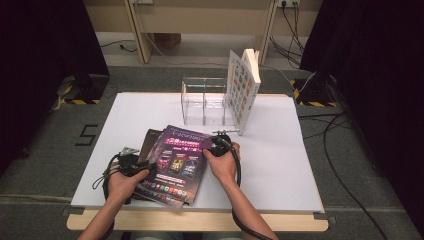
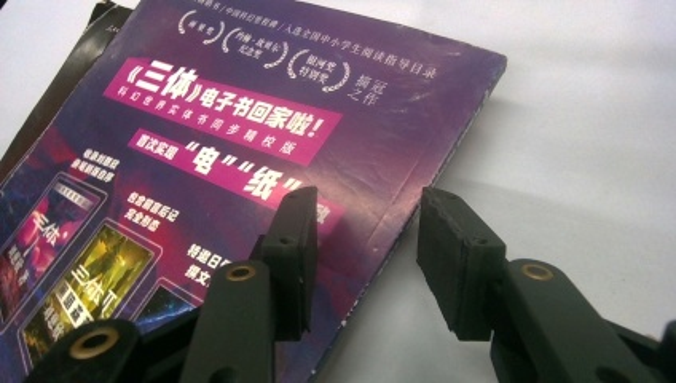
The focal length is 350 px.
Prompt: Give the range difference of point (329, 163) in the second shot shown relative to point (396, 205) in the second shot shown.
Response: Roughly 0.022 m farther from the camera.

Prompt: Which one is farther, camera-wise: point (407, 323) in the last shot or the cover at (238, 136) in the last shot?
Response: The cover at (238, 136) in the last shot is the farther one.

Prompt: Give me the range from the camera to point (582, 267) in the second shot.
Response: Point (582, 267) in the second shot sits about 0.099 m away.

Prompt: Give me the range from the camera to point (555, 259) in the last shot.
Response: That's 0.102 m.

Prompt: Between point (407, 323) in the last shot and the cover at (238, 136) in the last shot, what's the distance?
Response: It's about 0.092 m.

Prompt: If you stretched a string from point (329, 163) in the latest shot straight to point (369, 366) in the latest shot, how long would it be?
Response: It comes to 0.066 m.

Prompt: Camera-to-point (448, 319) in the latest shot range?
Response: Approximately 0.078 m.

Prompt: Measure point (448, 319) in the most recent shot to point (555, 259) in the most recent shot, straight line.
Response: They're about 0.048 m apart.

